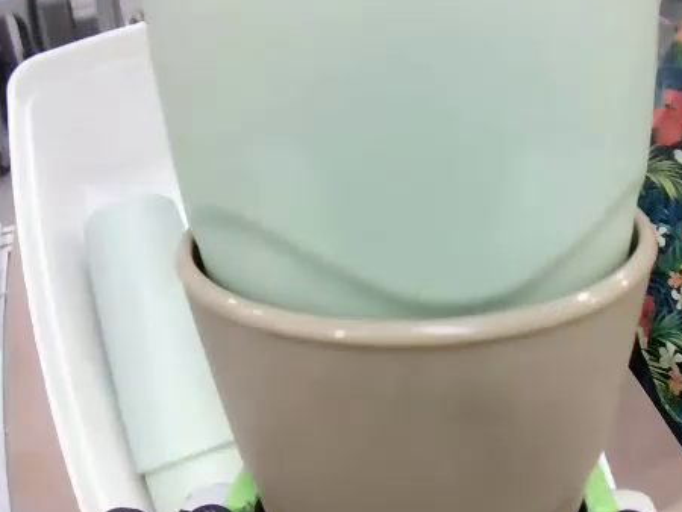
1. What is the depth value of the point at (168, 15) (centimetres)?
6.1 centimetres
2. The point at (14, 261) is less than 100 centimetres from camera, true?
yes
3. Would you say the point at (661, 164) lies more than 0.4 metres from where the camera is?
yes
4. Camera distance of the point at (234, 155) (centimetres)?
6.3 centimetres
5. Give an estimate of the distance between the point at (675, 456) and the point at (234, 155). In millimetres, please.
531 millimetres
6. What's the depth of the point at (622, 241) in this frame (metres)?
0.068 metres
